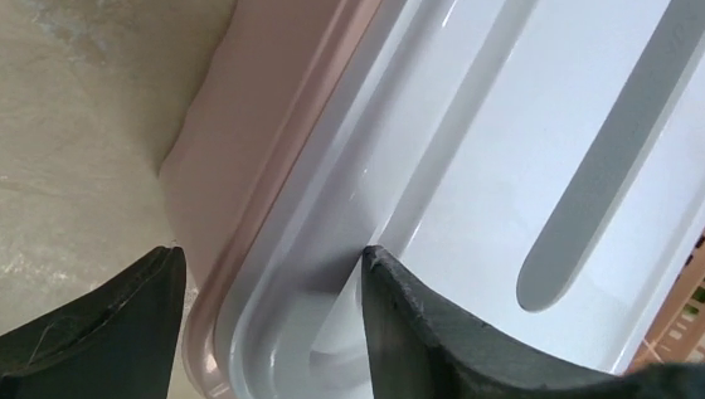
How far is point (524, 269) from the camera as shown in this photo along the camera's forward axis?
0.198 m

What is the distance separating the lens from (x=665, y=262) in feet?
0.823

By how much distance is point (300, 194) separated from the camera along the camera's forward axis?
13.8cm

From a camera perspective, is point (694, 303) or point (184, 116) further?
point (694, 303)

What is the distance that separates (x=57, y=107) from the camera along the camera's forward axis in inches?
9.25

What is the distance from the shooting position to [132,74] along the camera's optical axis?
0.815 ft

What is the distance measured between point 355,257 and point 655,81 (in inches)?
5.08

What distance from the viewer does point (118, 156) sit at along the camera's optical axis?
0.852ft

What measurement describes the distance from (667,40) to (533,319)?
10.9 cm

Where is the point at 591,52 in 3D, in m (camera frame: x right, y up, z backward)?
(0.074, 0.046, -0.173)

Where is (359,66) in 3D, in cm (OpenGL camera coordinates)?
(0.2, 3.4, -13.6)

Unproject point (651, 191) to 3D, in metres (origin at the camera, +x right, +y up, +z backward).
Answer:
(0.117, 0.003, -0.224)

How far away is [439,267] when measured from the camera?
0.171m

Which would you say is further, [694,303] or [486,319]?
[694,303]

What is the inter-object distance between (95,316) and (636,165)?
0.640 ft

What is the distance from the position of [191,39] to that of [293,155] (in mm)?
149

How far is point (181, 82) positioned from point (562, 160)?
0.179 meters

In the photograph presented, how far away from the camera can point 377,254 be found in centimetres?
13.3

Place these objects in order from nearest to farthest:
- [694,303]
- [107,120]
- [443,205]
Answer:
[443,205], [107,120], [694,303]

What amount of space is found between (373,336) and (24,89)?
0.644ft

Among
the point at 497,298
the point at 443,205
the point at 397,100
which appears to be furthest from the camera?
the point at 497,298

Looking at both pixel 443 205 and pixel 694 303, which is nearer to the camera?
pixel 443 205

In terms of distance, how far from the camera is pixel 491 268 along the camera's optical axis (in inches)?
7.36
